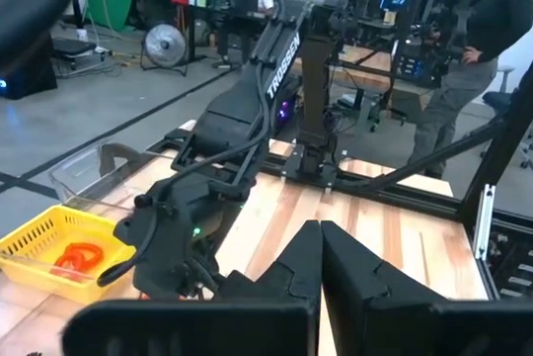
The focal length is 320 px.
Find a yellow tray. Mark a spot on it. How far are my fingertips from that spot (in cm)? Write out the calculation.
Where the fingertips would meet: pixel (322, 237), depth ~ 11.0 cm
Yellow tray: pixel (26, 252), depth ~ 44.8 cm
Forward = object depth - fingertip depth = 44.8 - 11.0 = 33.8 cm
Right of the fingertips ~ -38.7 cm
Down from the fingertips ~ 8.2 cm
Total distance = sqrt(forward**2 + right**2 + down**2) = sqrt(33.8**2 + (-38.7)**2 + 8.2**2) = 52.0 cm
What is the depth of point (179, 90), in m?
3.706
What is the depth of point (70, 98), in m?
3.114
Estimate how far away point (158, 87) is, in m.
3.671
